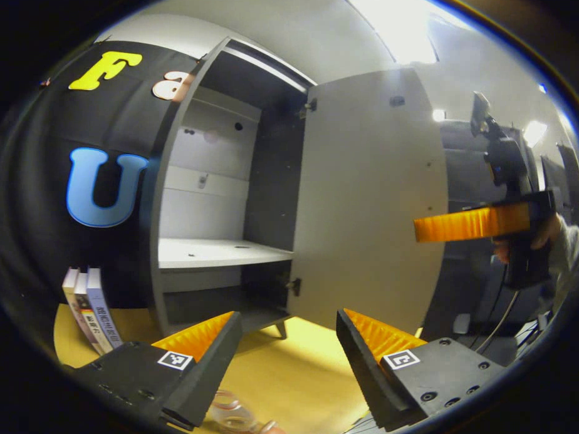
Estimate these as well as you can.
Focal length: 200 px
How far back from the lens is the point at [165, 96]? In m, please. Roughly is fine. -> approx. 0.59 metres
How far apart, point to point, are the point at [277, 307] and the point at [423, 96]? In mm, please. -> approx. 765 millimetres
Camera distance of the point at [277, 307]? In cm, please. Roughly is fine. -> approx. 55 centimetres
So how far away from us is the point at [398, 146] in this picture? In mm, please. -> approx. 362 millimetres
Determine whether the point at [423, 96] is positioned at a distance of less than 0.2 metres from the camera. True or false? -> false
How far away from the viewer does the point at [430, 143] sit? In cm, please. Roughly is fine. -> approx. 31 centimetres
